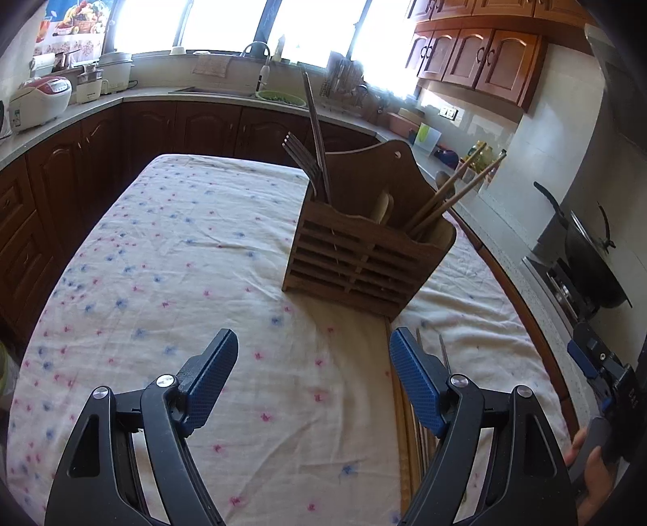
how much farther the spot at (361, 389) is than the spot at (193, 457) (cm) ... 8.6
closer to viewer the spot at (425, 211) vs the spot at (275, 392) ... spot at (275, 392)
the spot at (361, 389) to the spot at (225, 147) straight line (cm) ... 129.7
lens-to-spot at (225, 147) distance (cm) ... 115.6
